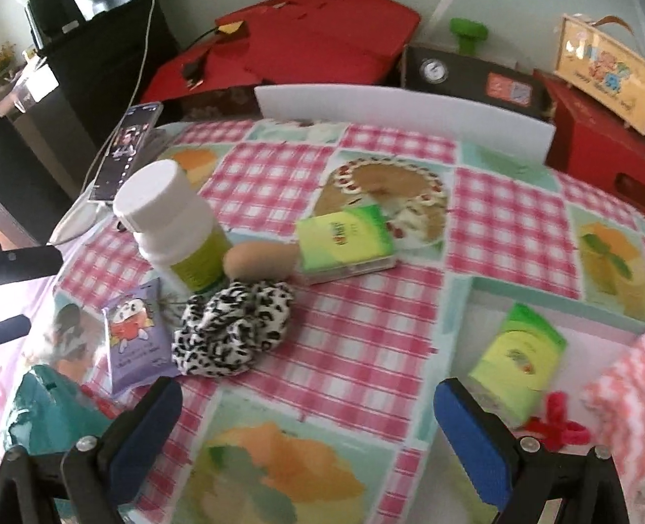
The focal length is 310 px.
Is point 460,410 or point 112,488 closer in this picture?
point 112,488

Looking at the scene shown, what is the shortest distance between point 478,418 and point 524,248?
191 millimetres

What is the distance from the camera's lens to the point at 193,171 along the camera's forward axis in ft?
1.074

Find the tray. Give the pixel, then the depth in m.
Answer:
[527,295], 0.164 m

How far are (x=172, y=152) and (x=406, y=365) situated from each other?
1.275 feet

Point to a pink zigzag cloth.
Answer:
(635, 407)

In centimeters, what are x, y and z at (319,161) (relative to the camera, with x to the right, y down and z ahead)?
(-0.3, -10.2, 29.7)

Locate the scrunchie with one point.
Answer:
(232, 330)

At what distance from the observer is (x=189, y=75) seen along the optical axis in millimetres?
428

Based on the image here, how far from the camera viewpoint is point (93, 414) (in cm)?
11.4

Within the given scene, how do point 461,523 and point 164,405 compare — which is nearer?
point 164,405

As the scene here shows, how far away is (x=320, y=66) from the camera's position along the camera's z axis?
1.118 ft

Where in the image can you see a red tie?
(556, 421)

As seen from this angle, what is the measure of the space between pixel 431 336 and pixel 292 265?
0.104 metres

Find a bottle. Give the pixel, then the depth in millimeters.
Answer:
[173,226], 166 millimeters

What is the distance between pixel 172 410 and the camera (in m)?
0.084

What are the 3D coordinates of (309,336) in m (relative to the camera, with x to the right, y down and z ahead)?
(-0.009, 0.049, 0.196)

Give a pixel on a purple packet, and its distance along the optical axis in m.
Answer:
(136,337), 0.196 m

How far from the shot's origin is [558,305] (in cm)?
15.7

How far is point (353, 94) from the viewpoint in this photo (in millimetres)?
348

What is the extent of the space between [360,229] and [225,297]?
102 mm

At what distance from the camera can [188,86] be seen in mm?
448

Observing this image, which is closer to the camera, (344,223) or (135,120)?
(344,223)
